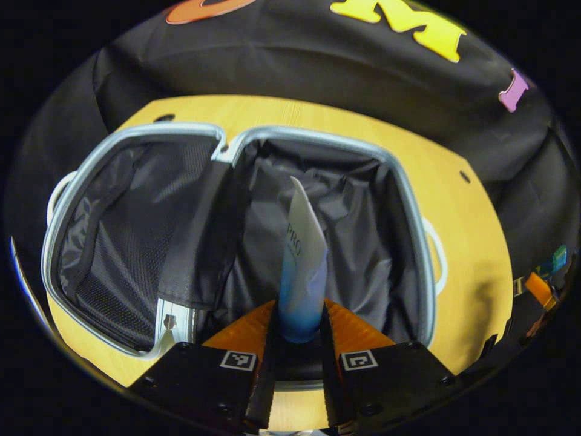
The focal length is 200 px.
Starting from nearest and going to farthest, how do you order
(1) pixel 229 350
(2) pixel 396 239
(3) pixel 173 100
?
1. (1) pixel 229 350
2. (2) pixel 396 239
3. (3) pixel 173 100

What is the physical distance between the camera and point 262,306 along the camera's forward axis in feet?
0.42

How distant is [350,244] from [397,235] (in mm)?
59

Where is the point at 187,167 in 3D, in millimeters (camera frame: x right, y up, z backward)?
(-120, 66, -195)

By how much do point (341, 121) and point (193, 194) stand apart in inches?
15.80

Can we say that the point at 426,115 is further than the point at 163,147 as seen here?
Yes

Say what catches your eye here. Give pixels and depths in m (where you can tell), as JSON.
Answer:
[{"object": "white-and-blue skin care tube", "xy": [304, 254], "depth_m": 0.094}, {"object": "suitcase", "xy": [98, 163]}]

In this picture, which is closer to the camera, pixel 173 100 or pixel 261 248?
pixel 261 248

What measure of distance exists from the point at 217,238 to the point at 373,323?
7.47 inches

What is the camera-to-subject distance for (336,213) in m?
0.24

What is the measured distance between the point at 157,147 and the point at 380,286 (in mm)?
353

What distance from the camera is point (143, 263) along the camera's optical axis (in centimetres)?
13.1

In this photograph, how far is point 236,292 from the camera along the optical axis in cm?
16.6

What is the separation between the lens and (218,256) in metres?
0.15

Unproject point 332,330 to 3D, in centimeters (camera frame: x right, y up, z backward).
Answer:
(2.3, -7.2, -9.0)

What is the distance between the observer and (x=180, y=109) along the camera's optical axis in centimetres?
34.2

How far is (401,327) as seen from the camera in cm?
14.8

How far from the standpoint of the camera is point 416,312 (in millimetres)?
141
